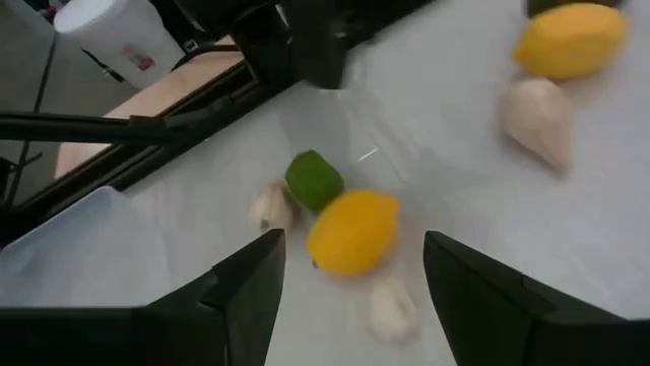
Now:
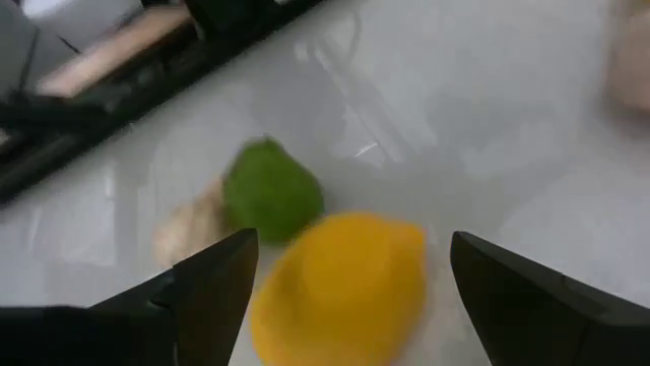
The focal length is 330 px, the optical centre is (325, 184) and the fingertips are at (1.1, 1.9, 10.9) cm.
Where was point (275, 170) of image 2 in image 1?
[316, 168]
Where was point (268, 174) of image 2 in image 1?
[312, 171]
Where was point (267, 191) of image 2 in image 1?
[313, 181]
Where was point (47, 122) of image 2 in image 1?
[136, 137]
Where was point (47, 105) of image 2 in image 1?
[136, 124]
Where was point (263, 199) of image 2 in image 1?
[311, 185]
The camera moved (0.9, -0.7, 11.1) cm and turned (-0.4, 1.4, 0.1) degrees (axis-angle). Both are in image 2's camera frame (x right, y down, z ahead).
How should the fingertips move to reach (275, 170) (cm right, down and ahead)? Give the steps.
In image 1: (316, 168)
Lens distortion: small
With the camera's turn undone = (316, 168) rotated by (0.4, -1.4, -0.1) degrees = (308, 166)
Parallax in x = 308 - 275 = 33 px
Pixels from centre = 308 - 325 = -17 px
Depth = (focal length * move right - pixels from centre * move ahead) / parallax = (330 * 0.9 - (-17) * 11.1) / 33 = (297 - (-188.7)) / 33 = 485.7 / 33 = 14.7 cm
Right of the camera = (x - centre x) * depth / focal length = (275 - 325) * 14.7 / 330 = -2.2 cm
Down from the camera = (y - centre y) * depth / focal length = (170 - 184) * 14.7 / 330 = -0.6 cm
From the fingertips = (right, down, depth) - fingertips = (-2.2, -0.6, 14.7) - (1.1, 1.9, 10.9) = (-3.3, -2.5, 3.8) cm
Would the fingertips close on that exact spot? no
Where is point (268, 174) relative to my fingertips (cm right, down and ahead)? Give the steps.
In image 1: (312, 171)
Lens distortion: small
With the camera's turn undone = (312, 171) rotated by (0.4, -1.4, -0.1) degrees = (304, 169)
Parallax in x = 304 - 268 = 36 px
Pixels from centre = 304 - 325 = -21 px
Depth = (focal length * move right - pixels from centre * move ahead) / parallax = (330 * 0.9 - (-21) * 11.1) / 36 = (297 - (-233.1)) / 36 = 530.1 / 36 = 14.7 cm
Right of the camera = (x - centre x) * depth / focal length = (268 - 325) * 14.7 / 330 = -2.5 cm
Down from the camera = (y - centre y) * depth / focal length = (174 - 184) * 14.7 / 330 = -0.4 cm
From the fingertips = (right, down, depth) - fingertips = (-2.5, -0.4, 14.7) - (1.1, 1.9, 10.9) = (-3.6, -2.3, 3.8) cm
Would the fingertips close on that exact spot? no
